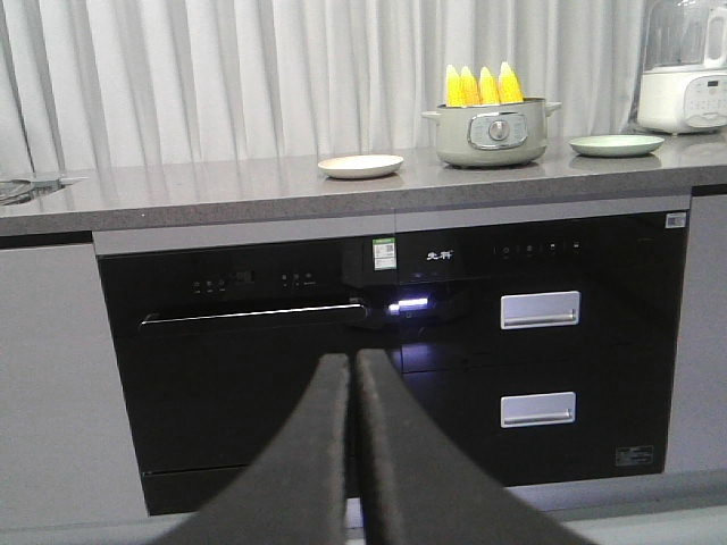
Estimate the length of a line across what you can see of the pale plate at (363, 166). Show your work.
True size ≈ 17.0 cm
Edges: (322, 170), (400, 163)
Size in pixels = √((400 − 322)² + (170 − 163)²) = 78 px
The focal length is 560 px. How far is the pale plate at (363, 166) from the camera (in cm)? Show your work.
Distance = focal length × true size ÷ size in pixels = 560 × 17.0 ÷ 78 = 122.1 cm
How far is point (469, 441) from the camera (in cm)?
126.3
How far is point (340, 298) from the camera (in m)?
1.150
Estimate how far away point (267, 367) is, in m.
1.179
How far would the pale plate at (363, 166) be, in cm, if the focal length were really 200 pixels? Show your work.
Distance = focal length × true size ÷ size in pixels = 200 × 17.0 ÷ 78 = 43.6 cm
